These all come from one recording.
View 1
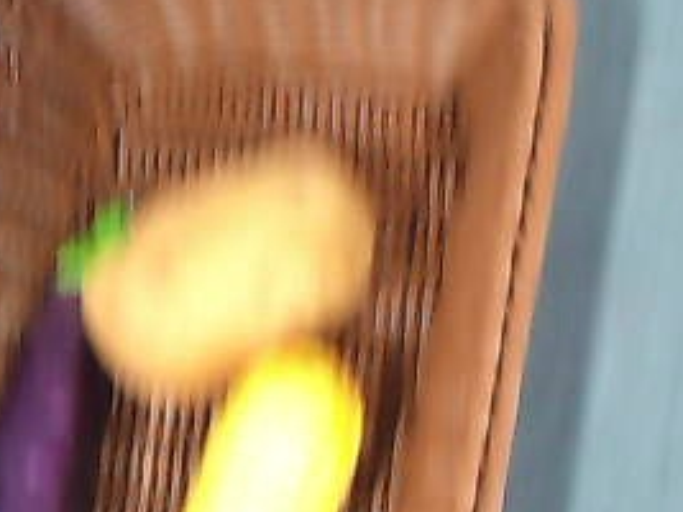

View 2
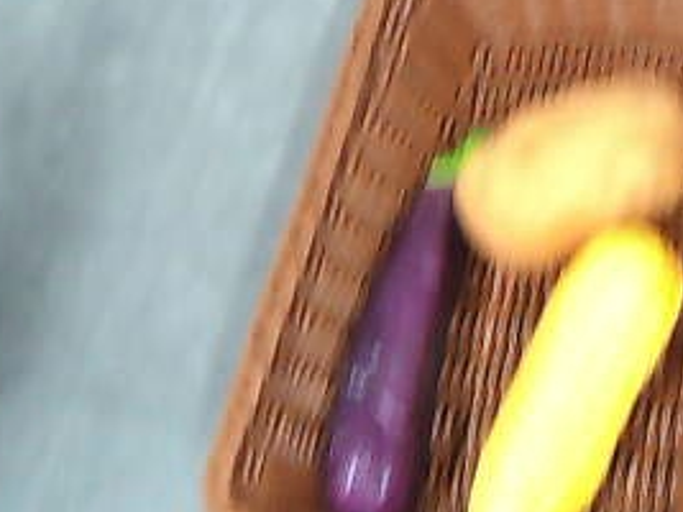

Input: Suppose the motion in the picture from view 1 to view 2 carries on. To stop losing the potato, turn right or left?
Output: right
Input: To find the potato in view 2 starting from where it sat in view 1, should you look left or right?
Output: right
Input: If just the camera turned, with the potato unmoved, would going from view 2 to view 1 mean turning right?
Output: yes
